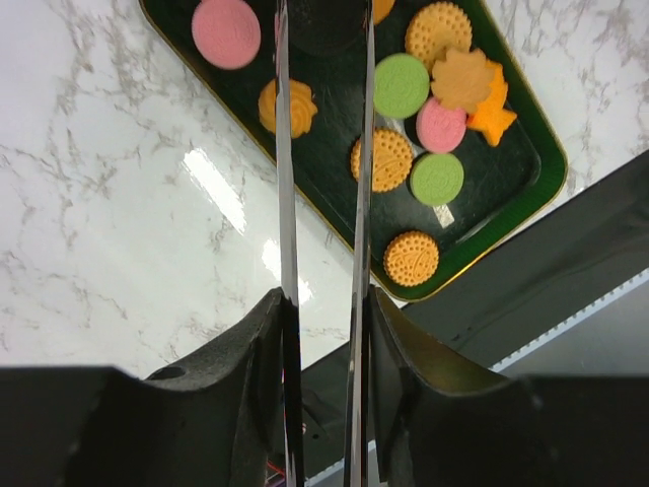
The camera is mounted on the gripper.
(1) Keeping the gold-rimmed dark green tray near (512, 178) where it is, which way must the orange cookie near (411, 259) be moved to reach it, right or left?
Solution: right
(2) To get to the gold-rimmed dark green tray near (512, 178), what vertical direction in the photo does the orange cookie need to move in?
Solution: up
